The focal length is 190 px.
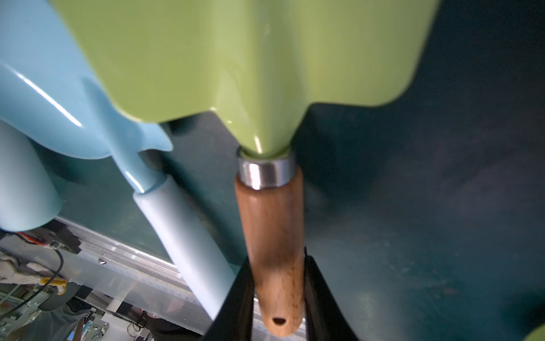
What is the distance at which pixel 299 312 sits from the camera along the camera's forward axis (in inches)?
3.12

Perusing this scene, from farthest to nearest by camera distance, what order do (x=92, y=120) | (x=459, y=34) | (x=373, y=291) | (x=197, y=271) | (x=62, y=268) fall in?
(x=62, y=268) > (x=373, y=291) > (x=197, y=271) > (x=92, y=120) > (x=459, y=34)

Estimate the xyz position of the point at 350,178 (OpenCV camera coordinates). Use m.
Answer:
(0.028, 0.006, 0.070)

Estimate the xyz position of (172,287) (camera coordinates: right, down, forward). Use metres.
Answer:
(-0.129, 0.152, 0.247)

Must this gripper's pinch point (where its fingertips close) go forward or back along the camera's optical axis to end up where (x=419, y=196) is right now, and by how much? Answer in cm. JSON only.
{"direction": "back", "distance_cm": 2.7}

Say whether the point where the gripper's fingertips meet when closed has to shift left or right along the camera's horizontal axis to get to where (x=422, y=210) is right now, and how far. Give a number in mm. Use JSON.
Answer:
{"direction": "right", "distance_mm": 51}

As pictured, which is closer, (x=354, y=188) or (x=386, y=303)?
(x=354, y=188)

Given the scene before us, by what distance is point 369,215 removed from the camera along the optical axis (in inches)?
3.12

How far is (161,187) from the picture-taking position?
0.268ft

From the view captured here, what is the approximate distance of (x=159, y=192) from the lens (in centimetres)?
8.2

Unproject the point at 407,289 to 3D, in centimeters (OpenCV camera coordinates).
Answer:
(7.8, 6.9, 11.0)

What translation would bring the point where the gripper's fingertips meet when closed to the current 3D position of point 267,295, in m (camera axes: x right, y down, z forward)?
(-0.007, -0.003, -0.021)

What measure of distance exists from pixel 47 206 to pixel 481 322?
259mm

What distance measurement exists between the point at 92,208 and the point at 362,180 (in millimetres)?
195

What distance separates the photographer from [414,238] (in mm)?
82

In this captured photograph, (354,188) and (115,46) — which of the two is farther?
(354,188)

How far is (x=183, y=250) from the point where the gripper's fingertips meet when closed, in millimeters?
50

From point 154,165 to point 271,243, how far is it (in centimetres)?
6.0

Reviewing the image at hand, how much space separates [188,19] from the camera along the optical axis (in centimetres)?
3.8

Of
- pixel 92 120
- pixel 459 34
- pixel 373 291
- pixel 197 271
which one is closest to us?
pixel 459 34

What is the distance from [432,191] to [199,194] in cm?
9.9

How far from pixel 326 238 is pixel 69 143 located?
11.9cm

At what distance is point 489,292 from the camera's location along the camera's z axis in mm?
92

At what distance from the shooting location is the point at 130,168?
2.97 inches

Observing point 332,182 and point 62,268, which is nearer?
point 332,182

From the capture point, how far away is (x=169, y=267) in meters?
0.197

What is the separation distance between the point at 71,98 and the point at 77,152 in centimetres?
2.7
